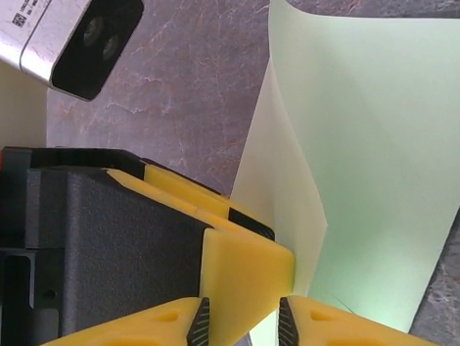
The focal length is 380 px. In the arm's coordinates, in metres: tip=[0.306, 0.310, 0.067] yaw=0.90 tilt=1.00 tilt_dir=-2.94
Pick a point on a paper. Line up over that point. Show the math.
Paper: at (390, 102)
Spot straight below the gripper: (363, 286)
Offset right in the picture ≈ 0.012 m
Offset up in the picture ≈ 0.058 m
Picture right, in the arm's axes = (cos(yaw), sin(yaw)) = (cos(0.90), sin(0.90)) = (0.622, 0.783)
Picture up, in the arm's axes = (-sin(yaw), cos(yaw)) = (-0.783, 0.622)
Move = offset right × picture right + offset up × picture up = 0.012 × (0.622, 0.783) + 0.058 × (-0.783, 0.622) = (-0.038, 0.045) m
Target = tip + move = (0.306, 0.310) + (-0.038, 0.045) = (0.268, 0.355) m
Distance to move = √((-0.038)² + 0.045²) = 0.059 m
Already lined up (within 0.02 m)? 0.059 ≥ 0.02, so no
